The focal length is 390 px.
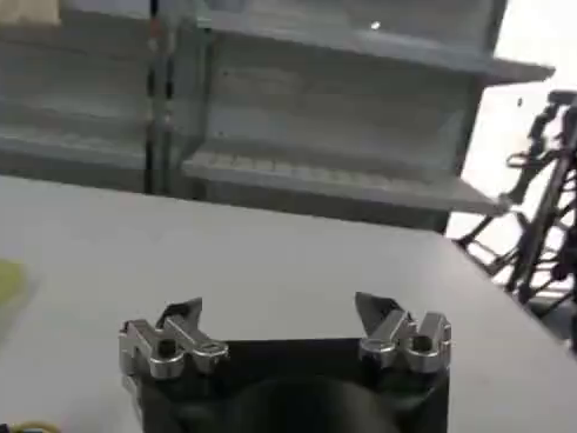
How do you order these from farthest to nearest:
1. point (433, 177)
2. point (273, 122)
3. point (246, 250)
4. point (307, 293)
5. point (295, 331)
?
1. point (273, 122)
2. point (433, 177)
3. point (246, 250)
4. point (307, 293)
5. point (295, 331)

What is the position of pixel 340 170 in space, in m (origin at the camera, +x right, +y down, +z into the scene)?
(0.146, -0.132, 1.123)

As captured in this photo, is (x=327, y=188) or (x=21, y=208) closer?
(x=21, y=208)

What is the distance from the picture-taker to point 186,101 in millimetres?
879

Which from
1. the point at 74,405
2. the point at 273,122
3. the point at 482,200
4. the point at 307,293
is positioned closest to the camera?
the point at 74,405

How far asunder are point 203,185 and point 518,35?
111.1 centimetres

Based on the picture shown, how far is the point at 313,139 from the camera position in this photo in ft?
4.475

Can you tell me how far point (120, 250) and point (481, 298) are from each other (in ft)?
1.305

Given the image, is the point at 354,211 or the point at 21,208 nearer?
the point at 21,208

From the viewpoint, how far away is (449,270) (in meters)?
0.480

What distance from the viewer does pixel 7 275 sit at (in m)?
0.345

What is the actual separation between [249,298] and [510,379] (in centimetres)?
22.8

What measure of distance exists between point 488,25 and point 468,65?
407 millimetres

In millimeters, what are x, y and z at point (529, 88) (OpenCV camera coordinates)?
(799, -422, 1323)

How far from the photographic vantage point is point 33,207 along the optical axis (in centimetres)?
49.7

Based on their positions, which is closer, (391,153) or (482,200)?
(482,200)

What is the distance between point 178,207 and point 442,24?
1.136 m

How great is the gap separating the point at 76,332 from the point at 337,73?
119.1 centimetres

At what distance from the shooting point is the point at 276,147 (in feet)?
4.208

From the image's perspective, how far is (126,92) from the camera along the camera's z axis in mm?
1310

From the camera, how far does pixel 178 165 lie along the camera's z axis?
92.9 cm

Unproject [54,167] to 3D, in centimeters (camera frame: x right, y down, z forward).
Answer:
(-83.6, -17.4, 135.2)

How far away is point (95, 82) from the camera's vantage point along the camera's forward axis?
1.297 m
